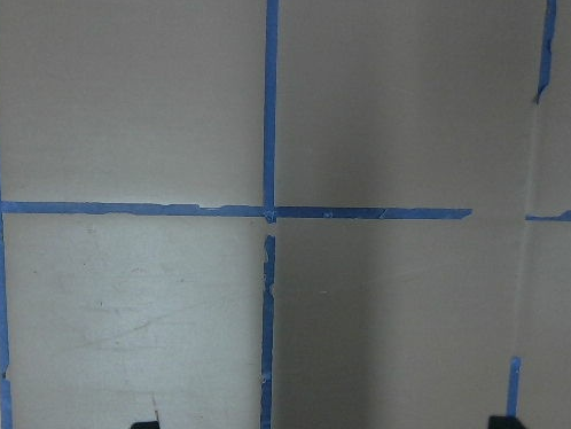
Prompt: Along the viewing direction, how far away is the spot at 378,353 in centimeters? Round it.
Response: 50 cm

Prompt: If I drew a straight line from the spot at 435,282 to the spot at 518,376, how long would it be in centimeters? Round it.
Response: 13 cm

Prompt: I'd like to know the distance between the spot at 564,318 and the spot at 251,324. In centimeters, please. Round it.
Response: 30 cm

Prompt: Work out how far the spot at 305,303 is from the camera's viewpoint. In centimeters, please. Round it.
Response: 49 cm

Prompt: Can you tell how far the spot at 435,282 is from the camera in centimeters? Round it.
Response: 50 cm

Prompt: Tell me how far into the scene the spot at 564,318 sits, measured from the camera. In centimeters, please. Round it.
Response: 51 cm

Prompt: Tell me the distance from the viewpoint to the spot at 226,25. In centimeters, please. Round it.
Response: 46 cm

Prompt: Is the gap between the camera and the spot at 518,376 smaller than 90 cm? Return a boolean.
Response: true

